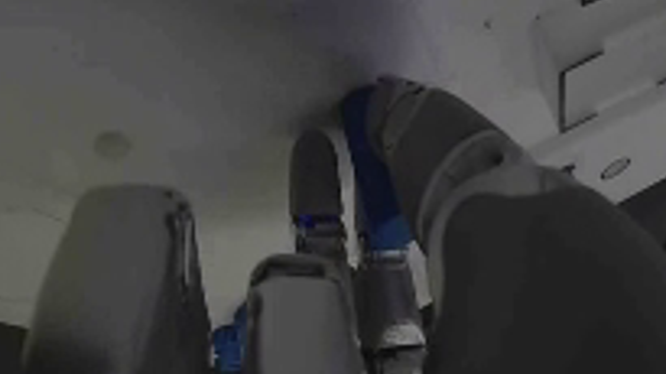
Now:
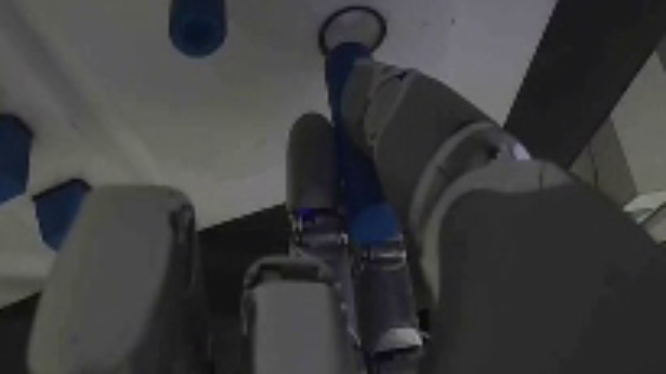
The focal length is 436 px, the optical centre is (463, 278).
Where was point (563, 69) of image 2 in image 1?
out of view
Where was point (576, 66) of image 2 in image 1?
out of view
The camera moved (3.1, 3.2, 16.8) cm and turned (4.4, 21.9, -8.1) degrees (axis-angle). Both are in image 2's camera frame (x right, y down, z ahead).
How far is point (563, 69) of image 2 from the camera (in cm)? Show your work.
Same point in image 1: out of view, so can't triangulate
Estimated depth ≈ 20.4 cm
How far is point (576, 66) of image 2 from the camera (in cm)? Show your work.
Same point in image 1: out of view, so can't triangulate
Estimated depth ≈ 20.6 cm
